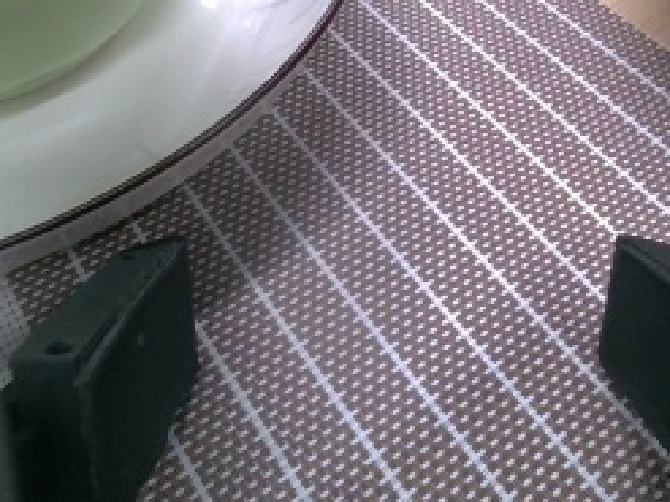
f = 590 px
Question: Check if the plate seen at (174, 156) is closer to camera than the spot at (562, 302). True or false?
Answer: True

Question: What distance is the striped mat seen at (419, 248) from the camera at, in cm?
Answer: 11.5cm

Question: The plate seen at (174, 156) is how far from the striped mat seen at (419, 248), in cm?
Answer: 5.1cm

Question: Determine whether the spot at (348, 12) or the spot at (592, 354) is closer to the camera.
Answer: The spot at (592, 354)

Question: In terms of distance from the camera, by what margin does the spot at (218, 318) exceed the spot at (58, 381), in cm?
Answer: 4.7cm

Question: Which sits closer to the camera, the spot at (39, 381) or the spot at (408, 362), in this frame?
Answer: The spot at (39, 381)

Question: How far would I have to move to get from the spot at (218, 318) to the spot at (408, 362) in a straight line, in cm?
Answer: 3.5cm

